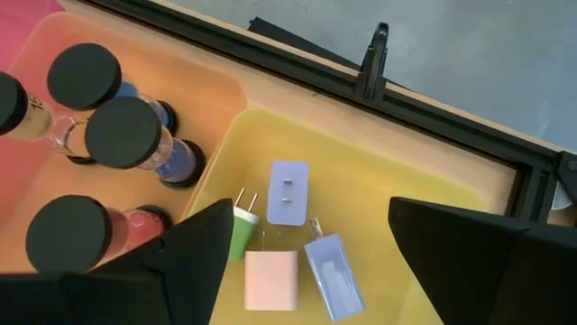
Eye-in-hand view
Input: What depth would a depth sensor at the camera report for the yellow tray near column 357, row 179?
A) 125 mm B) 263 mm C) 555 mm
Output: B)
Input: What direction, left or right, puts the gripper in line with the yellow tray near column 357, row 179?
A) left B) right
Output: B)
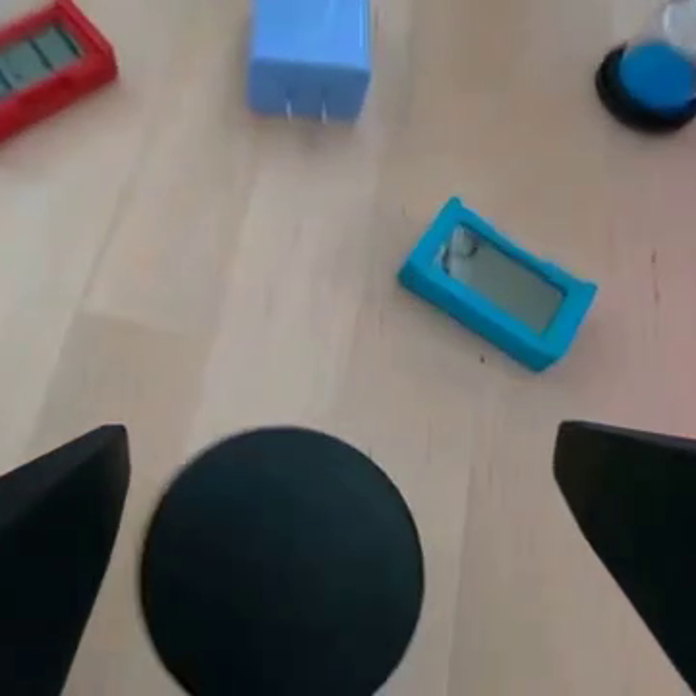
Input: What depth would a depth sensor at the camera report for the black disc near column 283, row 551?
A) 100 mm B) 67 mm C) 44 mm
Output: A)
Input: What direction, left or right, puts the gripper in line with the black disc near column 283, row 551?
A) right B) left
Output: B)
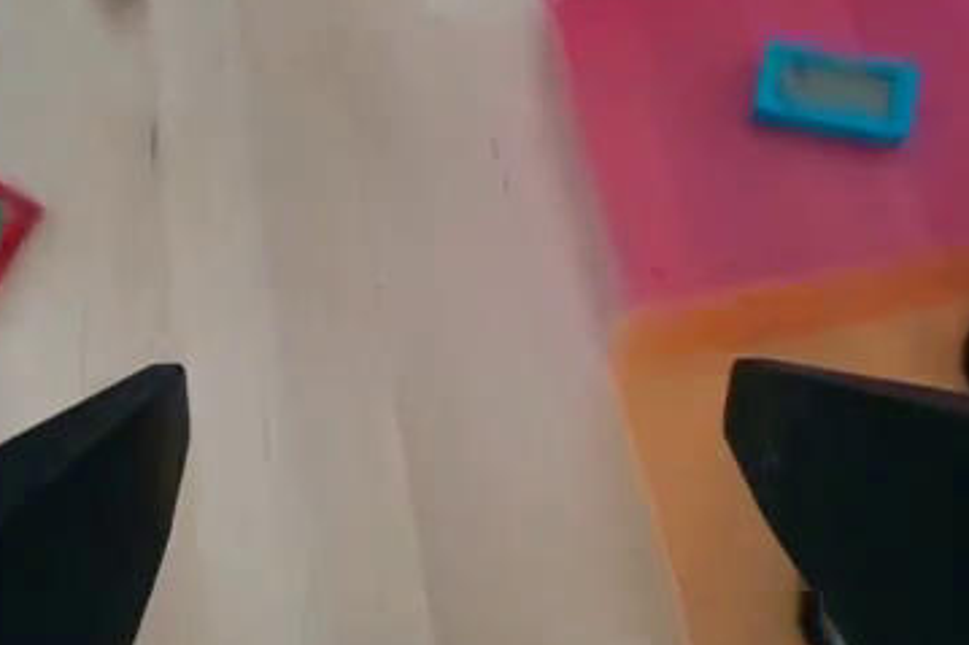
Input: What depth would a depth sensor at the camera report for the blue digital timer near column 838, row 95?
A) 373 mm B) 664 mm
Output: A)
Input: What direction, left or right, puts the gripper in line with the blue digital timer near column 838, row 95?
A) left B) right
Output: B)
